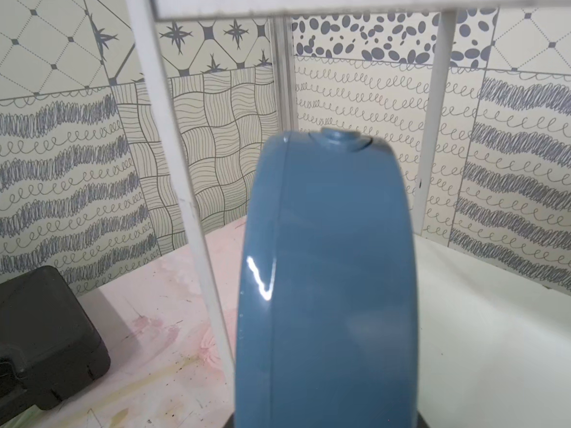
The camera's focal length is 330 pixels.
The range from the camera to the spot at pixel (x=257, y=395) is 6 cm.
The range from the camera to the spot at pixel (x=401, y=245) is 7 cm.
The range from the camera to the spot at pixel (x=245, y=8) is 7 cm.
